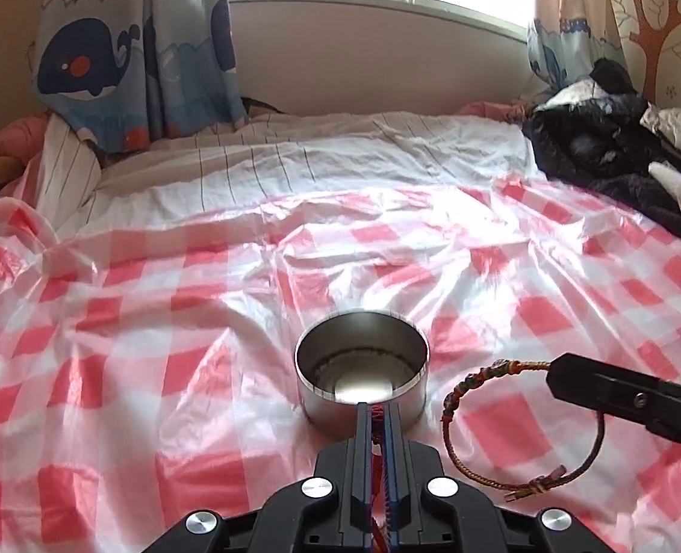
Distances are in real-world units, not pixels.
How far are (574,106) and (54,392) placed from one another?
1.015 m

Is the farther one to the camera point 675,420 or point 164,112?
point 164,112

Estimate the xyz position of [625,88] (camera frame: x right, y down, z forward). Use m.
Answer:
(0.867, -0.638, 0.800)

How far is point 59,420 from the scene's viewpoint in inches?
8.02

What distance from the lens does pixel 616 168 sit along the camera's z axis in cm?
60.9

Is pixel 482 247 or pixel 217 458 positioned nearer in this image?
pixel 217 458

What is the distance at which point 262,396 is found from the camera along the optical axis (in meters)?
0.268

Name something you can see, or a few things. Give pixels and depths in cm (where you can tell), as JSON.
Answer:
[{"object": "braided bracelet", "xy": [518, 428]}, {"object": "round metal tin", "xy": [362, 371], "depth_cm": 29.8}]

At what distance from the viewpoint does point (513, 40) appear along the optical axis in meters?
1.084

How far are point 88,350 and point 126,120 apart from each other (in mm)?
675

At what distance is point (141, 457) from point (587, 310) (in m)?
0.414

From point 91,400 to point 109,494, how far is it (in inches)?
3.32

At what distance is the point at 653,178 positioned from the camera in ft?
1.761

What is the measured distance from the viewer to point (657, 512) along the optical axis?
0.152 metres

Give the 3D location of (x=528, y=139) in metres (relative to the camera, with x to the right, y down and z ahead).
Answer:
(0.531, -0.414, 0.931)

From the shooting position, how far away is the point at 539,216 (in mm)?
563

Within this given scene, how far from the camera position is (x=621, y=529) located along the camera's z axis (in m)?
0.151

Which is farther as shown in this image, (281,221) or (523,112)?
(523,112)
